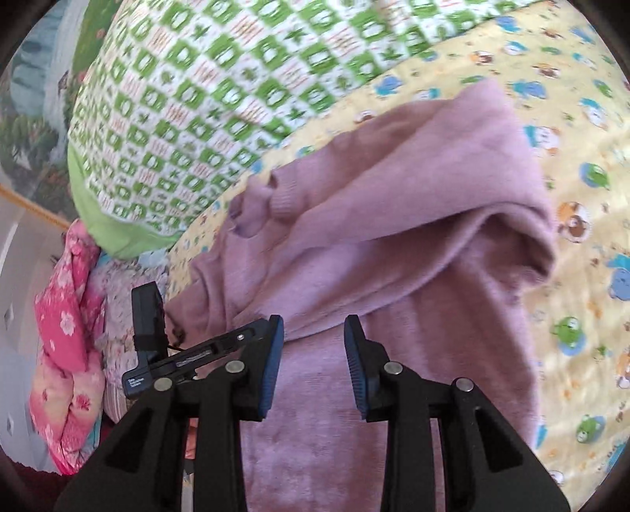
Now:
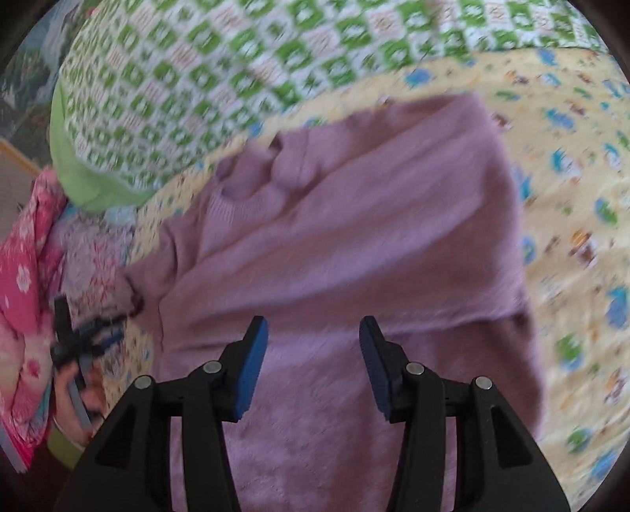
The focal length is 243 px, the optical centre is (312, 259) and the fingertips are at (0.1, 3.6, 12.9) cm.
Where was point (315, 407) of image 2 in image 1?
[332, 408]
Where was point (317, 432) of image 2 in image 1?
[335, 432]
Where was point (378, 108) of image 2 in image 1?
[356, 126]
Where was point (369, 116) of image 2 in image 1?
[346, 138]
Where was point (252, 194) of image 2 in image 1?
[261, 228]
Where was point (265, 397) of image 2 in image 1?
[291, 403]
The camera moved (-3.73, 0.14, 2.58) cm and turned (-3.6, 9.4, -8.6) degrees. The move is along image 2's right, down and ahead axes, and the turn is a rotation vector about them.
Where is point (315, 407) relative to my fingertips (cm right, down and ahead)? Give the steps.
In image 1: (332, 408)
Lens distortion: significant, but it mostly cancels in the depth
With the camera's turn undone = (332, 408) rotated by (3.6, -9.4, 8.6) degrees = (271, 387)
Shift in x = 271 - 315 = -44 px
Pixels from centre = 271 - 312 = -41 px
Depth = (focal length × move right - pixels from centre × move ahead) / shift = (243 × (-3.73) - (-41) × 2.58) / (-44) = (-906.39 - (-105.78)) / (-44) = -800.61 / (-44) = 18.2 cm
Right of the camera ≈ 0.2 cm
Down from the camera ≈ 12.8 cm
From the fingertips = (right, down, depth) - fingertips = (0.2, 12.8, 18.2) - (0.1, 3.6, 12.9) = (0.1, 9.2, 5.3) cm
Between the fingers? no
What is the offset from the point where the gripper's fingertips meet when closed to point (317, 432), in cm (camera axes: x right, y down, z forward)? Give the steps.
In image 1: (335, 432)
Lens distortion: significant, but it mostly cancels in the depth
With the camera's turn undone = (335, 432) rotated by (3.6, -9.4, 8.6) degrees = (271, 409)
Shift in x = 271 - 317 = -46 px
Pixels from centre = 271 - 312 = -41 px
Depth = (focal length × move right - pixels from centre × move ahead) / shift = (243 × (-3.73) - (-41) × 2.58) / (-46) = (-906.39 - (-105.78)) / (-46) = -800.61 / (-46) = 17.4 cm
Right of the camera ≈ 0.4 cm
Down from the camera ≈ 15.2 cm
From the fingertips = (right, down, depth) - fingertips = (0.4, 15.2, 17.4) - (0.1, 3.6, 12.9) = (0.3, 11.6, 4.5) cm
Between the fingers? no
